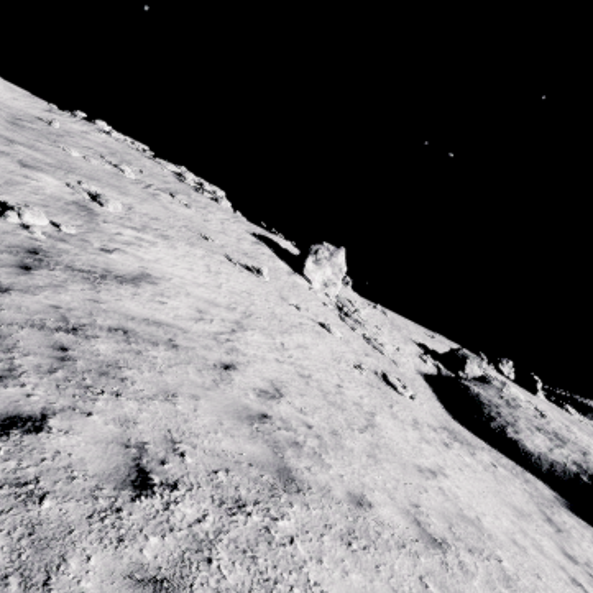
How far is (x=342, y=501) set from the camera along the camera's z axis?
642 centimetres

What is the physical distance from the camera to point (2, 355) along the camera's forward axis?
5.58 m

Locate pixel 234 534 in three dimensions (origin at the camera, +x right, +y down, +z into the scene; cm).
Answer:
(-47, 187, 441)

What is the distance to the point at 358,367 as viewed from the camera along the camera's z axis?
21193 mm

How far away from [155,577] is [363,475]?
4.94 meters

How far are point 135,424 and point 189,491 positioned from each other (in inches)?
42.0

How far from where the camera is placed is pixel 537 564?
856 cm

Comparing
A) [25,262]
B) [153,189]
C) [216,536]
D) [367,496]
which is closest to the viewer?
[216,536]

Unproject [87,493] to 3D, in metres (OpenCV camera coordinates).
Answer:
(-1.45, 1.37, 3.95)

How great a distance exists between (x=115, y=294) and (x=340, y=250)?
79.6 ft

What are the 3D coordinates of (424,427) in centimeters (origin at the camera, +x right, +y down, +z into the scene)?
(421, 419, 1723)

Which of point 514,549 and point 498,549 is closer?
point 498,549

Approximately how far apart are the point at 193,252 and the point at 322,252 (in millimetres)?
13781

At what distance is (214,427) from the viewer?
6.50 metres

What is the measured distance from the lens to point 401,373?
26824mm

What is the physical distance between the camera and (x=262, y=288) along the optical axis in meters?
23.3

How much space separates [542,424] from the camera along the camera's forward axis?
91.2 ft

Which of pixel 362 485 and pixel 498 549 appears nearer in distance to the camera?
pixel 362 485

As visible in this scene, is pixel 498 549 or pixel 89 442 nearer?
pixel 89 442

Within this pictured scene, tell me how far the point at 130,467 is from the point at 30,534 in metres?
1.26

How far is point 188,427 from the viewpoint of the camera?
6.06 metres

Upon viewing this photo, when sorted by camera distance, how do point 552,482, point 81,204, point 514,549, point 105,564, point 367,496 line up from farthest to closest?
point 552,482 → point 81,204 → point 514,549 → point 367,496 → point 105,564

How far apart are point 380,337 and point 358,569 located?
25858 mm
